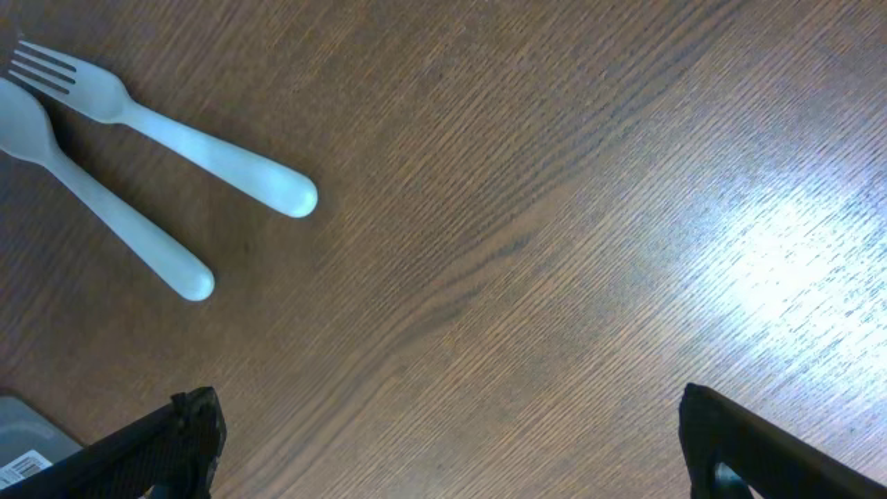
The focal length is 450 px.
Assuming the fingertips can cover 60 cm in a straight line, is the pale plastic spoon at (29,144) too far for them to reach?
no
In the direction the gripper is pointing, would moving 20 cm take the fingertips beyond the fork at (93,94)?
yes
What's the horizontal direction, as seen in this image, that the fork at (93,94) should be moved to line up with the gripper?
right
